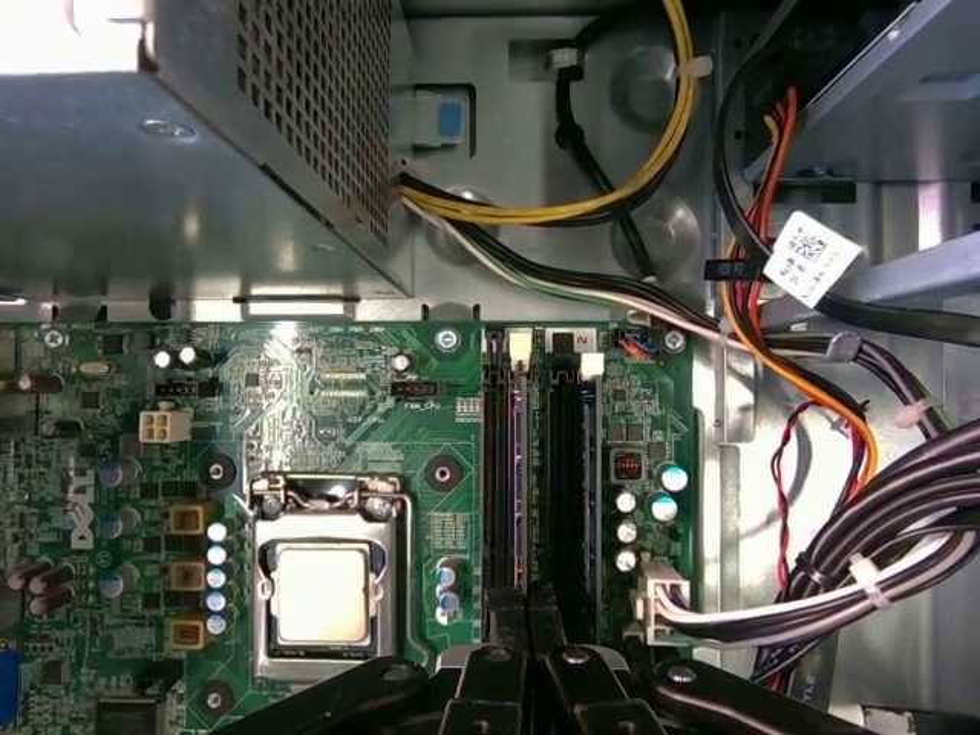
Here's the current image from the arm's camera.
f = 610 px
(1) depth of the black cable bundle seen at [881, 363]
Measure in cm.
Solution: About 15.9 centimetres
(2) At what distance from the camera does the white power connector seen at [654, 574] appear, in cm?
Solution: About 17.4 centimetres
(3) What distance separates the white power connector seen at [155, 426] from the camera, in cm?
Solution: About 19.1 centimetres
